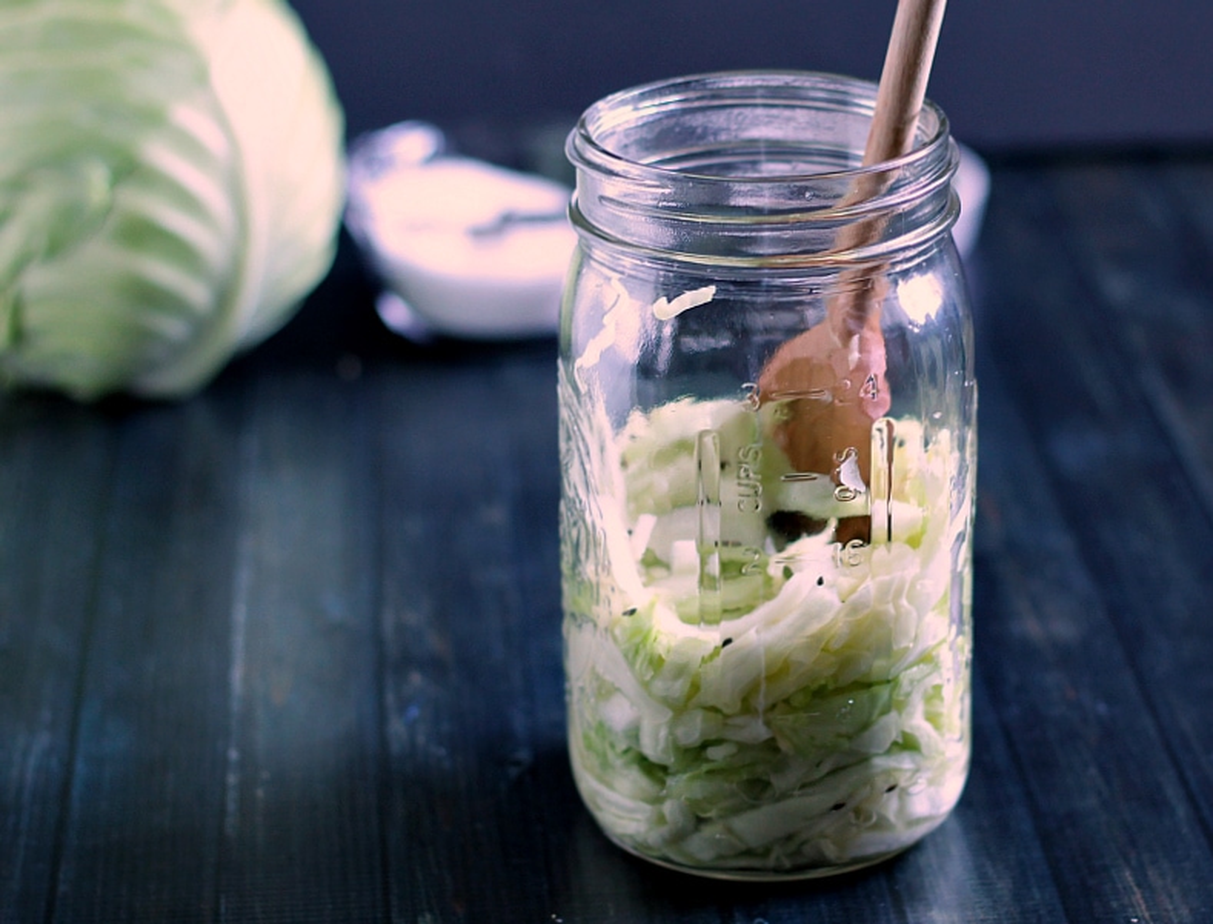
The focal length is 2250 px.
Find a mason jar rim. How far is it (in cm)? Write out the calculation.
Position in the image: (735, 94)
Opposite edges: (572, 131), (944, 116)
Size in the image = sqrt((944 - 572)^2 + (131 - 116)^2) = 372 px
True size: about 8.7 cm
Distance from the camera = focal length * true size / size in the image = 2250 * 8.7 / 372 = 52.6 cm
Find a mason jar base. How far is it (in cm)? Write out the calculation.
Position in the image: (763, 875)
Opposite edges: (603, 832), (910, 847)
Size in the image = sqrt((910 - 603)^2 + (847 - 832)^2) = 307 px
True size: about 7.1 cm
Distance from the camera = focal length * true size / size in the image = 2250 * 7.1 / 307 = 52.0 cm
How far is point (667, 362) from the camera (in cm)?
49.7
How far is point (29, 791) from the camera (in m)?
0.567
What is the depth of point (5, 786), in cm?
56.9
